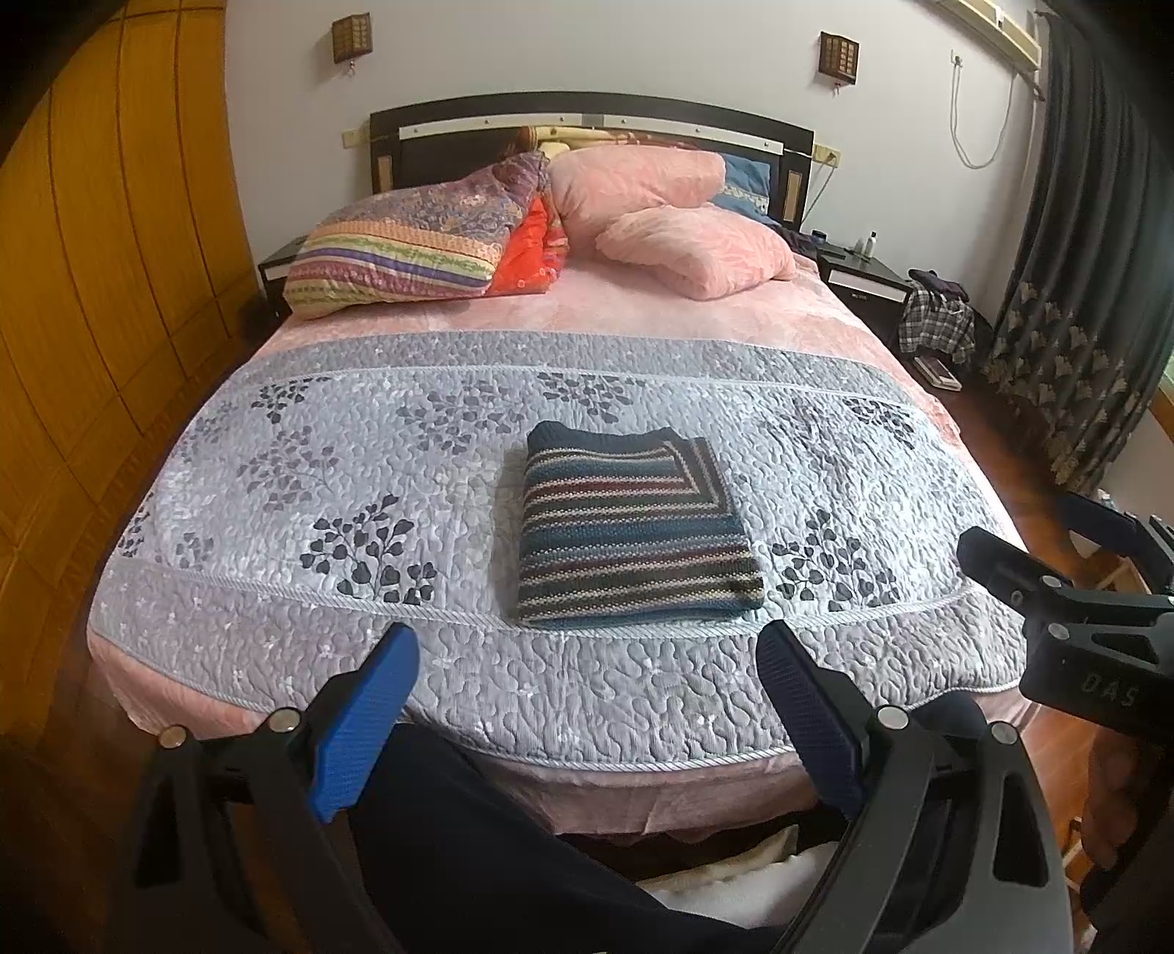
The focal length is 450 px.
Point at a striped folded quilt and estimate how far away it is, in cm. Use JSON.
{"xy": [419, 243], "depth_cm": 83.1}
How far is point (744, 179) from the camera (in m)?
1.443
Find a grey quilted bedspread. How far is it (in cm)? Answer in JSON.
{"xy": [367, 456], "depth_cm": 62.0}
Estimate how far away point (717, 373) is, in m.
0.808
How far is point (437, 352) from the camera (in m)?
0.817
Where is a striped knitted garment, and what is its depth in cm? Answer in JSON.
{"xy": [632, 525], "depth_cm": 48.9}
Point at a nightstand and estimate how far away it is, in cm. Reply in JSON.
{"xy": [866, 279], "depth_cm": 153.9}
